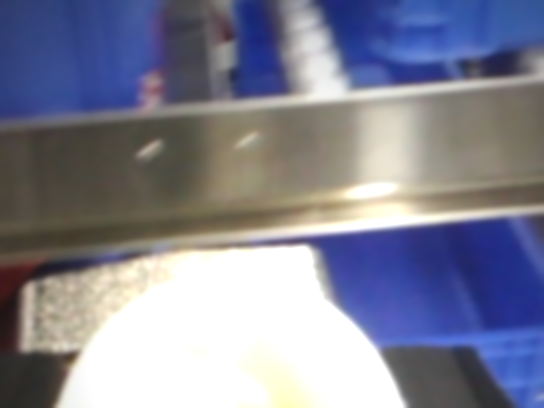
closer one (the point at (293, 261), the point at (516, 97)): The point at (293, 261).
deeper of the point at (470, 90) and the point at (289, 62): The point at (289, 62).
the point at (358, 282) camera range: 104 cm.
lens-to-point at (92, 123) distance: 47 cm.
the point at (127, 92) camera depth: 49 cm.
